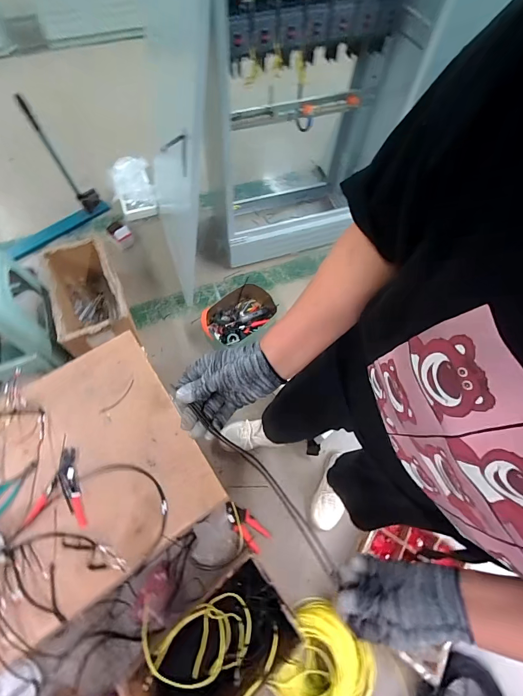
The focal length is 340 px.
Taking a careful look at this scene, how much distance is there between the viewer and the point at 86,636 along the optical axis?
1034mm

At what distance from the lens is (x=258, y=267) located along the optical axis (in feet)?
5.317

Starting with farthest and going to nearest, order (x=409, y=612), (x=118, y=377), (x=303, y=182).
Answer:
(x=303, y=182) → (x=118, y=377) → (x=409, y=612)

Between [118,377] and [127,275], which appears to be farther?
[127,275]

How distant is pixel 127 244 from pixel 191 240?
1.248ft

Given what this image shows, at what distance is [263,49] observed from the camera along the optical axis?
3.190 feet

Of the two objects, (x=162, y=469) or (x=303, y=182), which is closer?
(x=162, y=469)

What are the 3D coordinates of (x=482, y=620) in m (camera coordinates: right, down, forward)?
(0.207, 0.253, 0.372)

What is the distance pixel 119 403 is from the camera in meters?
1.013

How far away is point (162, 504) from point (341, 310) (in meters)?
0.773

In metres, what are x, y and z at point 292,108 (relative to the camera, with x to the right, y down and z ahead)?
(0.117, -0.941, 1.238)

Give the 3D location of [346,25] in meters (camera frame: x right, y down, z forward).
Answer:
(0.268, -1.039, 1.006)

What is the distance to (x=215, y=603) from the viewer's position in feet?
3.213

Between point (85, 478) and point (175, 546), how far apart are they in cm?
40.2

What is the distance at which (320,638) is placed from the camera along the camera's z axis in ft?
3.424

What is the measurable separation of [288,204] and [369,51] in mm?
736

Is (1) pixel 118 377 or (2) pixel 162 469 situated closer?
(2) pixel 162 469

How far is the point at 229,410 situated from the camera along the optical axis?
1.504 ft

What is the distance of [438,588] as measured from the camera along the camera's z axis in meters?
0.400

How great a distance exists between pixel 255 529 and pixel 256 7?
1.594 m

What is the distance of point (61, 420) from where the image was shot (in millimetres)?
988

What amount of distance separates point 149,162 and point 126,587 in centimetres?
184.3

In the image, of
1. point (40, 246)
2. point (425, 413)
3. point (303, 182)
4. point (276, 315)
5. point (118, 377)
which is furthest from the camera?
point (303, 182)
